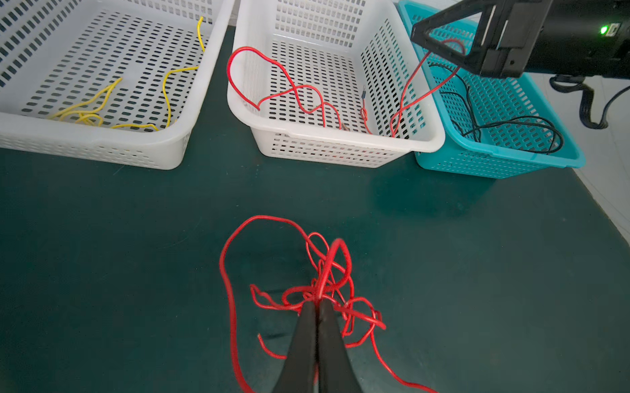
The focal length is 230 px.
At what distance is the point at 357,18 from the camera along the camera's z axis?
1.428ft

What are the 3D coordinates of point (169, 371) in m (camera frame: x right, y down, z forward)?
(-0.129, 0.145, 0.206)

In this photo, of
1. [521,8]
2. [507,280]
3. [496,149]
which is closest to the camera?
[521,8]

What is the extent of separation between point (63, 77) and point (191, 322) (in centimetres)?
33.3

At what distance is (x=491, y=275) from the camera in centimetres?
34.0

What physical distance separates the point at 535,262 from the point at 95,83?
697 mm

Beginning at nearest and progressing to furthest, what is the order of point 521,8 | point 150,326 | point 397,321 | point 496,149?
1. point 521,8
2. point 150,326
3. point 397,321
4. point 496,149

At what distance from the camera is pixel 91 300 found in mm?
210

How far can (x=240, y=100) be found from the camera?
0.725 ft

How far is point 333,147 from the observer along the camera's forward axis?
0.283 meters

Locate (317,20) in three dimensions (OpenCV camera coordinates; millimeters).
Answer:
(4, -319, 426)

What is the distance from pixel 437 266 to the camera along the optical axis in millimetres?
323

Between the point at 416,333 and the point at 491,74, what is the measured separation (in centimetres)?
26.6

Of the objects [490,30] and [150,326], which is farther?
[150,326]

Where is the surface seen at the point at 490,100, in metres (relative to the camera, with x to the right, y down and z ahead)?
(0.378, -0.194, 0.482)

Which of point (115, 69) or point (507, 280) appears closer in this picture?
point (115, 69)

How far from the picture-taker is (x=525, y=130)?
42.1 cm

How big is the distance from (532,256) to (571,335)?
0.104 metres

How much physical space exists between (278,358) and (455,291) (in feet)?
0.801

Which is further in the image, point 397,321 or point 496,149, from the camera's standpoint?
point 496,149

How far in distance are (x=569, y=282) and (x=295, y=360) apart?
20.78 inches

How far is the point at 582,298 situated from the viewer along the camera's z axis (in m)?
0.367

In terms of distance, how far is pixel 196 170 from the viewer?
0.943ft
